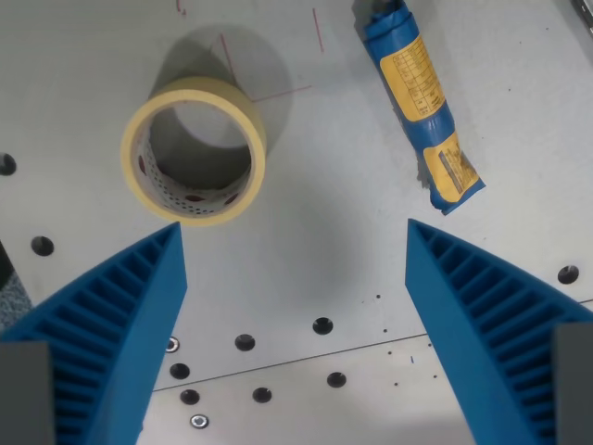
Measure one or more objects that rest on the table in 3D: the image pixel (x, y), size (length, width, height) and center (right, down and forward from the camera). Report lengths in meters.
1. yellow masking tape roll: [161, 195]; [0.094, 0.093, 0.053]; [-0.068, -0.053, 0.394] m

